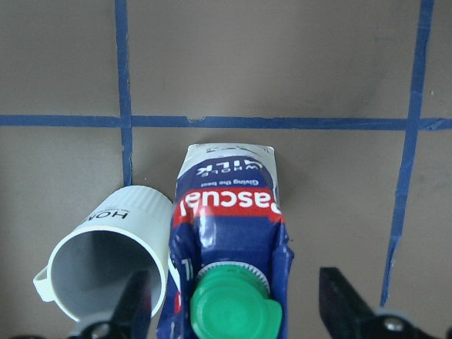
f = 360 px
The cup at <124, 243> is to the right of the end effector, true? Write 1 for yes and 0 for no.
0
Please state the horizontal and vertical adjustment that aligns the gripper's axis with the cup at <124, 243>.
left by 0.091 m, then down by 0.046 m
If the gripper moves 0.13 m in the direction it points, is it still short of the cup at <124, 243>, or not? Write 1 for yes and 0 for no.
1
